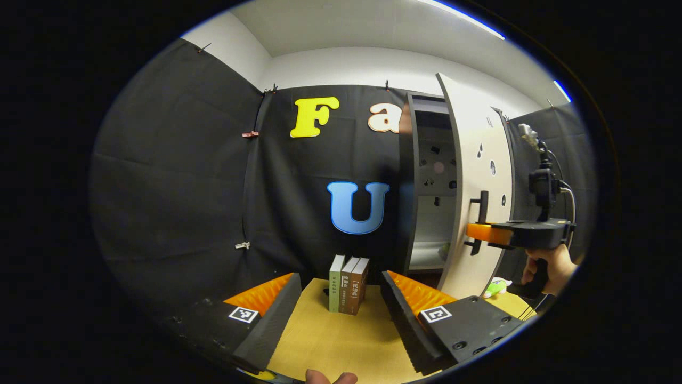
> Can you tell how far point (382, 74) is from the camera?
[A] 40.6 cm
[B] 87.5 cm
B
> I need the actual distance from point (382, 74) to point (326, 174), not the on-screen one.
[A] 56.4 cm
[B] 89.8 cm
B
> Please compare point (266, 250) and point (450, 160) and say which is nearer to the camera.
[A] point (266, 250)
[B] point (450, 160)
B
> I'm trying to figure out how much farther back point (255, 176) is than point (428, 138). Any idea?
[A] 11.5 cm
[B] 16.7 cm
B
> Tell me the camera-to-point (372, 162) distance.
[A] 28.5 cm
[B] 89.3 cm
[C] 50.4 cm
B
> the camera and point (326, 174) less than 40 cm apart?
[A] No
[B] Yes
A
